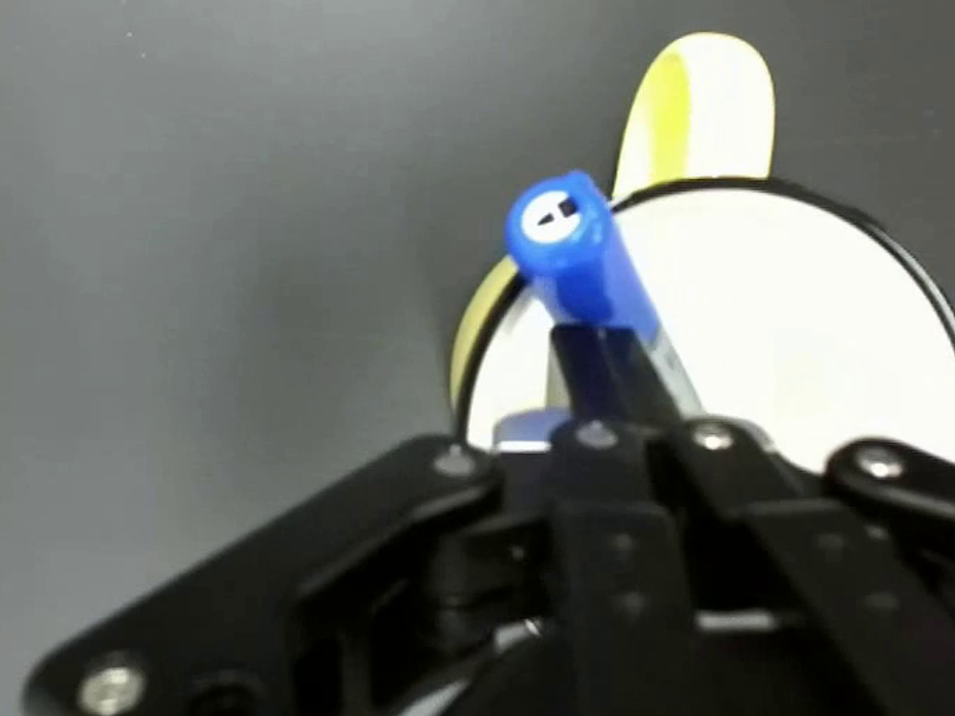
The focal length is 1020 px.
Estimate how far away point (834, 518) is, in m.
0.103
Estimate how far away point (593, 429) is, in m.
0.128
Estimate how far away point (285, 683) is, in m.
0.090
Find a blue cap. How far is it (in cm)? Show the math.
Pixel: (562, 240)
Opposite edges: (534, 289), (625, 249)
Span in the image = √((625 - 534)² + (289 - 249)²) = 99 px
True span ≈ 1.6 cm
Depth = focal length · true span / span in the image = 1020 · 1.6 / 99 = 16.5 cm
